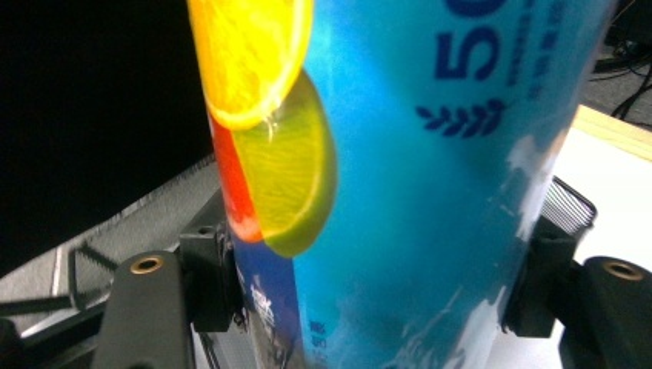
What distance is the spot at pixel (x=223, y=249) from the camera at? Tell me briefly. The camera is 3 inches from the spot at pixel (x=223, y=249).
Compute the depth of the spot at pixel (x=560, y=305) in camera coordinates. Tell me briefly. About 3 inches.
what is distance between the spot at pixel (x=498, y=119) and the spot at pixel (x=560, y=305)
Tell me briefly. Roughly 2 inches in a straight line.
